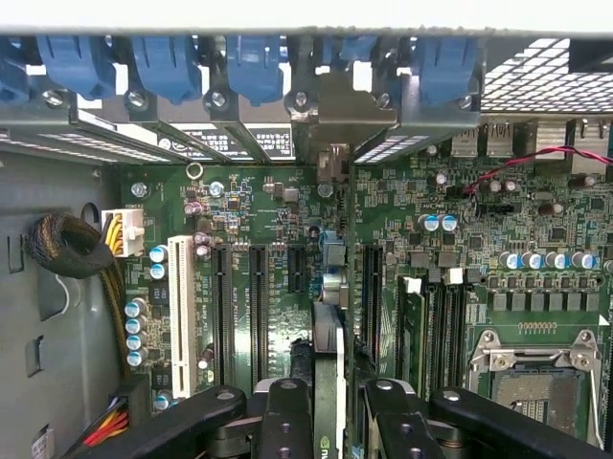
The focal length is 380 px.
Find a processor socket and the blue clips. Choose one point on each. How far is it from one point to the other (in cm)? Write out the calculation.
Processor socket: pixel (536, 378), depth ≈ 21.2 cm
Blue clips: pixel (254, 67), depth ≈ 8.0 cm
Offset in the image plane ≈ 18.5 cm
Depth offset = 21.2 - 8.0 = 13.2 cm
Total distance = sqrt(offset in the image plane^2 + depth offset^2) = sqrt(18.5^2 + 13.2^2) = 22.7 cm
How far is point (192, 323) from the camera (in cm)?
20.4
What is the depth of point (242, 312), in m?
0.208
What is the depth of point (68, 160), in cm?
16.4
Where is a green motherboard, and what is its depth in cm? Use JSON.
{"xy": [536, 249], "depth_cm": 20.7}
